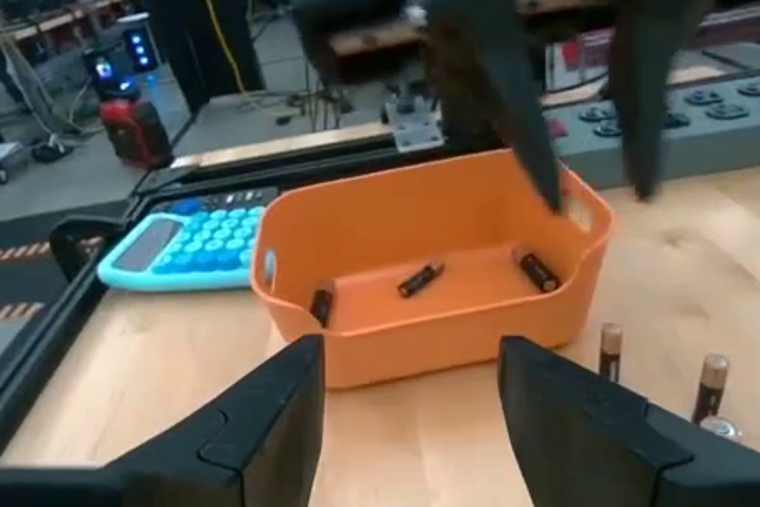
If the robot picked up the small dark battery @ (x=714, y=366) and set it down at the orange bin @ (x=353, y=231), would the object move farther from the camera or closer to the camera?
[1] closer [2] farther
-> [2] farther
Which direction, right or left, gets the orange bin @ (x=353, y=231) over to the small dark battery?
[1] right [2] left
-> [1] right
Tell me if the orange bin @ (x=353, y=231) is up or down from the small dark battery in this photo.
[1] up [2] down
-> [1] up
